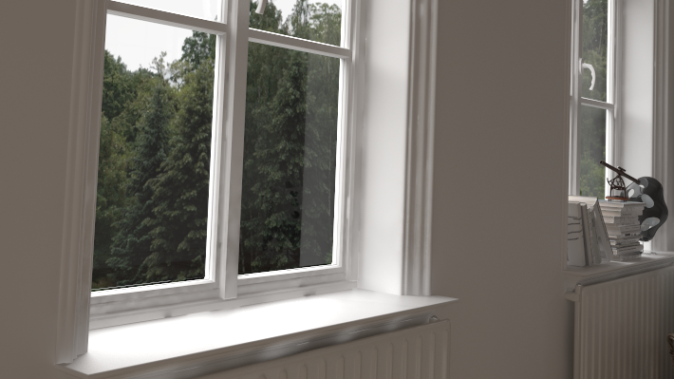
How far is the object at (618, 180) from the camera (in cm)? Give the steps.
Endpoints: (600, 161), (628, 199)
Real span ≈ 19.8 cm
Span in the image = √((628 − 600)² + (199 − 161)²) = 47 px
Focal length ≈ 840 px
Depth = focal length × real span / span in the image = 840 × 19.8 / 47 = 353.9 cm
